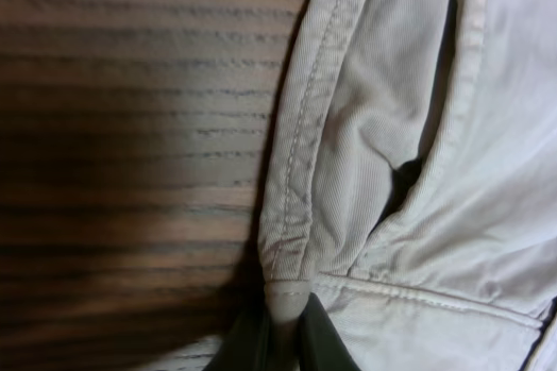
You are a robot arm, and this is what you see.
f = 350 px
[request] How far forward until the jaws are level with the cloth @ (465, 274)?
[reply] Around 3.7 centimetres to go.
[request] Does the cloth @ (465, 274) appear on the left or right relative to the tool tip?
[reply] It's right for the cloth @ (465, 274).
